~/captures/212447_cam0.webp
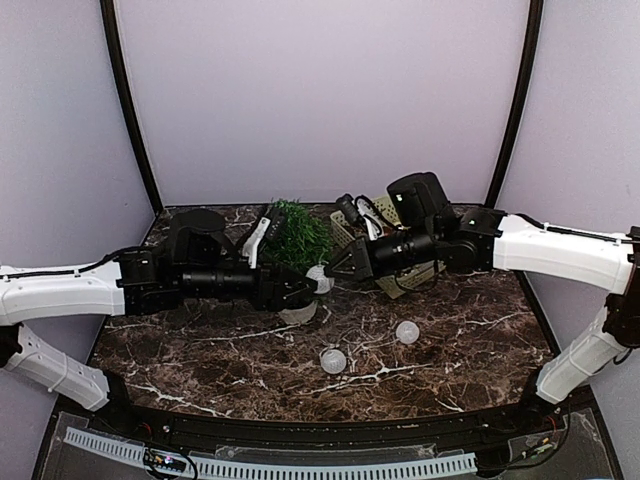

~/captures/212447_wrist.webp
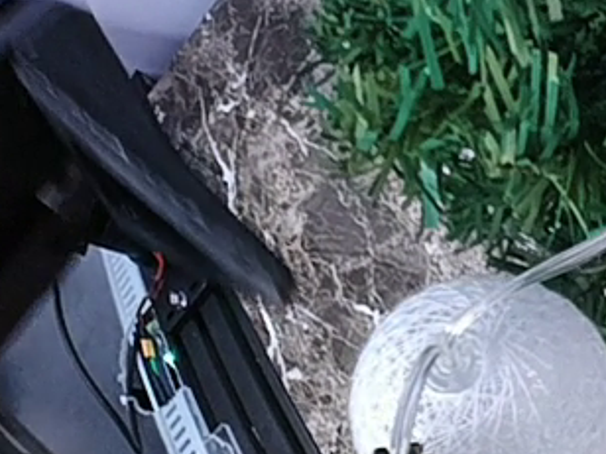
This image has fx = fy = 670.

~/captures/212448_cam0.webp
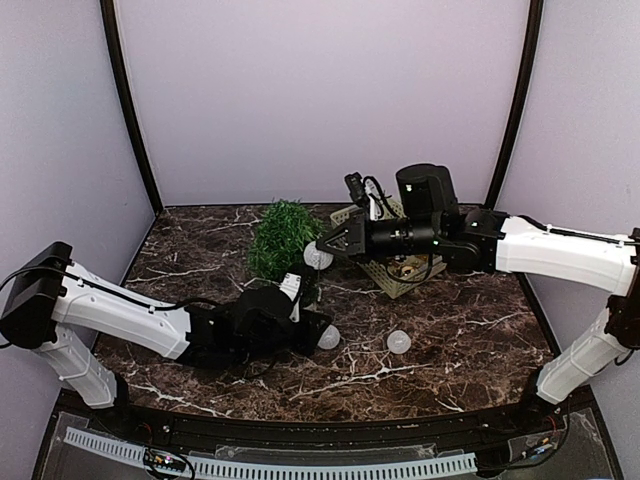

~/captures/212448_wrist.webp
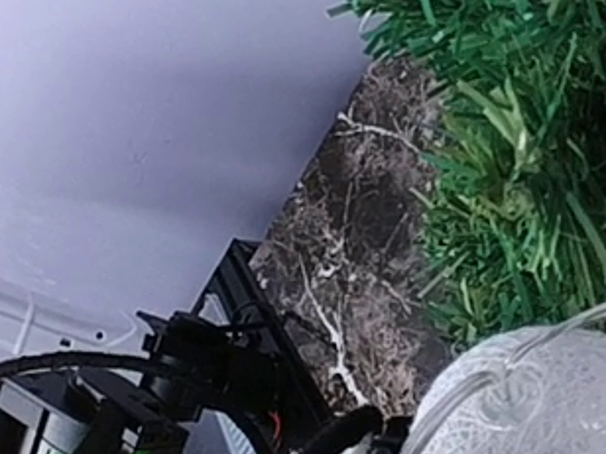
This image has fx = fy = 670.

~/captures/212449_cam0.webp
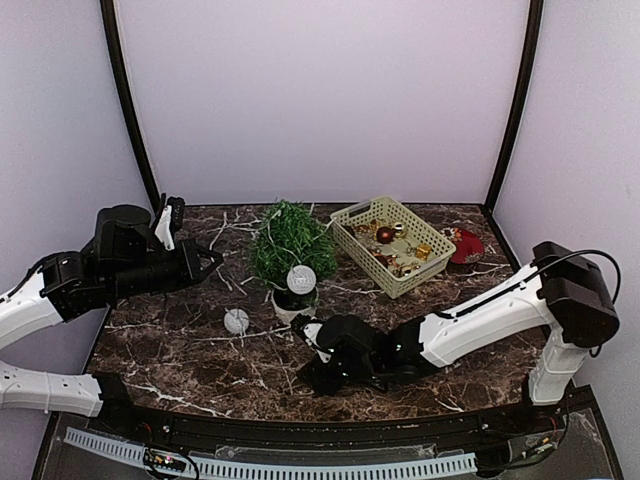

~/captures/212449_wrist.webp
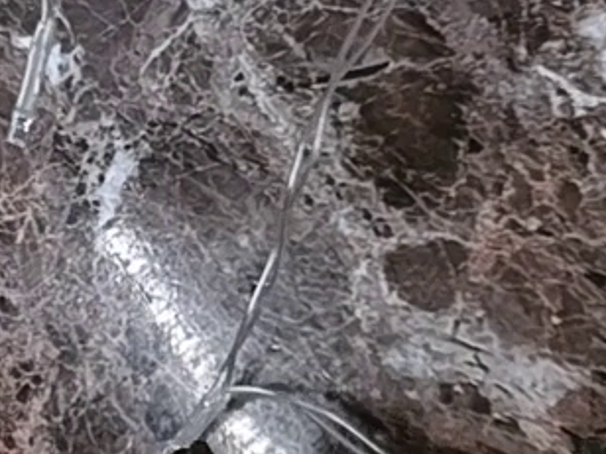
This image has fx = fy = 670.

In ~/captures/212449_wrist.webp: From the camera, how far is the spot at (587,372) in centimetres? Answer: The z-distance from the camera to the spot at (587,372) is 12.5 centimetres.
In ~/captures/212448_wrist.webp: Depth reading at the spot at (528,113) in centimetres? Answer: The distance between the lens and the spot at (528,113) is 10.8 centimetres.
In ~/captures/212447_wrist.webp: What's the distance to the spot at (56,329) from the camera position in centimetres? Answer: Along the camera's viewing axis, the spot at (56,329) is 69.5 centimetres out.
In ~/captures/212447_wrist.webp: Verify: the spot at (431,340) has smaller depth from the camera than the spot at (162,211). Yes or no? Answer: Yes.
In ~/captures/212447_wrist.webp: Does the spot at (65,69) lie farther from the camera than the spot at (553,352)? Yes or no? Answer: Yes.
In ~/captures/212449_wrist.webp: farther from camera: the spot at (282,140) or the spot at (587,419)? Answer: Between the spot at (282,140) and the spot at (587,419), the greater distance from the camera belongs to the spot at (282,140).
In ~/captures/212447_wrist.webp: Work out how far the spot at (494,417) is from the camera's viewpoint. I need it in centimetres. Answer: The estimated depth of the spot at (494,417) from the camera is 10.4 centimetres.
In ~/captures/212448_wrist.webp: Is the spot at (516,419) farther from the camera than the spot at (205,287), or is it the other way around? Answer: Looking at the spot at (516,419) and the spot at (205,287), the one further back is the spot at (205,287).
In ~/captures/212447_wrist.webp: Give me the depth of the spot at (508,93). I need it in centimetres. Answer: The camera sees the spot at (508,93) at a depth of 11.2 centimetres.
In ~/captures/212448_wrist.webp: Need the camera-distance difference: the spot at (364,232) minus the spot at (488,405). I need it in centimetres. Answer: Relative to the spot at (488,405), the spot at (364,232) is further back by 48.7 centimetres.
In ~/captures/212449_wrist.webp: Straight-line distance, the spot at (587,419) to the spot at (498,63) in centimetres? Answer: The spot at (587,419) and the spot at (498,63) are 7.9 centimetres apart.
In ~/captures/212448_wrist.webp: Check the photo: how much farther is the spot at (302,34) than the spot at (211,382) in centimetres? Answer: Relative to the spot at (211,382), the spot at (302,34) is further back by 13.8 centimetres.
